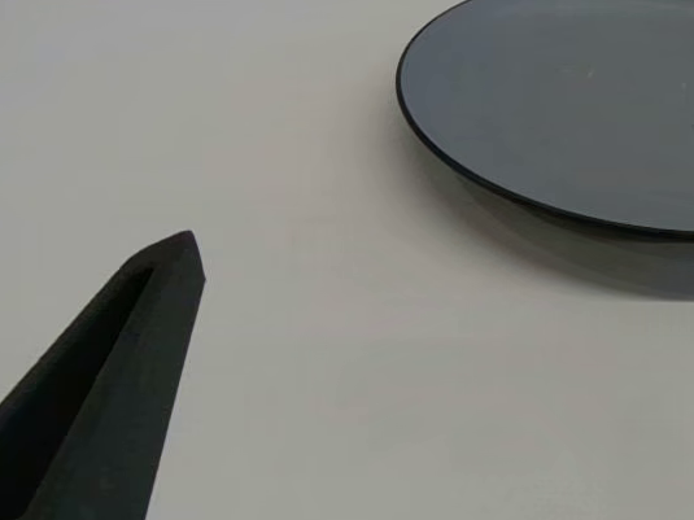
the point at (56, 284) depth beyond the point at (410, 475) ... 0.081 m
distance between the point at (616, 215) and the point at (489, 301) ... 0.059 m
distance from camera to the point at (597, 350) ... 0.260 m
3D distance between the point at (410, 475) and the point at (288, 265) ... 0.103 m
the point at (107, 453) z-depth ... 0.088 m
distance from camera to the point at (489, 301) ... 0.283 m
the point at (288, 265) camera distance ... 0.308 m
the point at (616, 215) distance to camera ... 0.295 m
